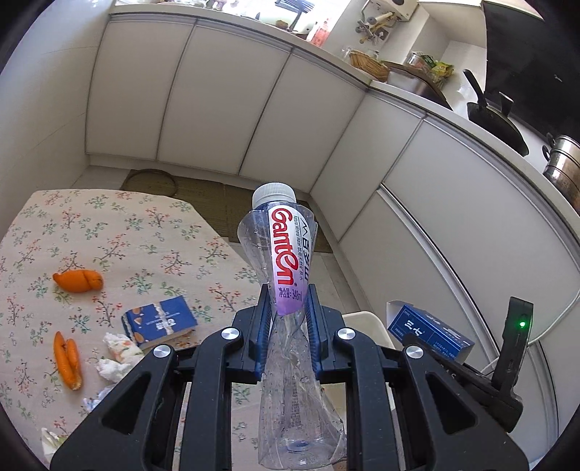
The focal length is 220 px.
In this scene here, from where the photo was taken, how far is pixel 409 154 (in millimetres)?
652

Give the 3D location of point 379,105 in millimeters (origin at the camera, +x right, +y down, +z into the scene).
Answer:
(381, -557, 775)

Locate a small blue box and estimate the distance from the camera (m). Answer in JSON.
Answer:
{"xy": [159, 322], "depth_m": 0.251}

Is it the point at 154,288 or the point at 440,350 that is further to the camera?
the point at 154,288

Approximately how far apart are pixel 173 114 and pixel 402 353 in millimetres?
986

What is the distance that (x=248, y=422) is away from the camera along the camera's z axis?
215 mm

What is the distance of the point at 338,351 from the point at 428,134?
77.0 centimetres

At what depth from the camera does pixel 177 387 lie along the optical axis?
0.06 meters

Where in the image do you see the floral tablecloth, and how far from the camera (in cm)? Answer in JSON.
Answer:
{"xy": [120, 232], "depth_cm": 32.4}

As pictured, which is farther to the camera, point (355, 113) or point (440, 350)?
point (355, 113)

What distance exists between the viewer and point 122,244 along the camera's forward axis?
313 mm

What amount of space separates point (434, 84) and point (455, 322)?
0.83m

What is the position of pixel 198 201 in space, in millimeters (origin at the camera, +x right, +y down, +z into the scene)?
(-391, -154, 900)

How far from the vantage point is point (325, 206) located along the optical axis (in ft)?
3.51

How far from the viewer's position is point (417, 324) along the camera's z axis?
21.9 centimetres

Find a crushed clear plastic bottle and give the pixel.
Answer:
[286,261]

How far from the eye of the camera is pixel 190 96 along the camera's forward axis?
68.9cm

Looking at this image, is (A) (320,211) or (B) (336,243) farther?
(A) (320,211)

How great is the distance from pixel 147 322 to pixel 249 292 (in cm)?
18.5

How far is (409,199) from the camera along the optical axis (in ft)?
2.12
